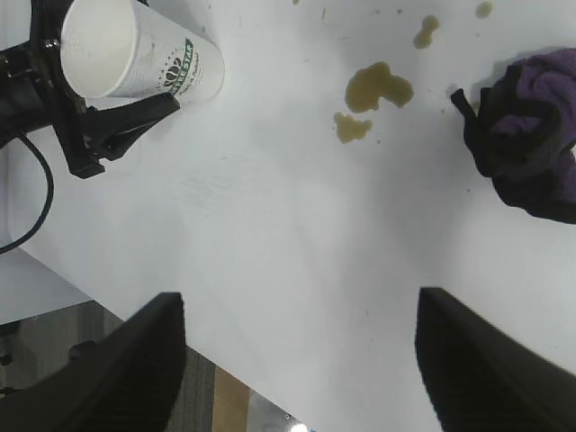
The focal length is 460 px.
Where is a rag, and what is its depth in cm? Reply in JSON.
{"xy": [530, 153], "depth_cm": 22.7}
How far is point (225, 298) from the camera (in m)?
0.447
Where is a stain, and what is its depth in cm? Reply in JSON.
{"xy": [378, 87], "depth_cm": 33.7}
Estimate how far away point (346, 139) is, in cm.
35.6
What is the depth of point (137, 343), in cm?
9.1
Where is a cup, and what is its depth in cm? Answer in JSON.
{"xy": [135, 54], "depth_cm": 31.8}
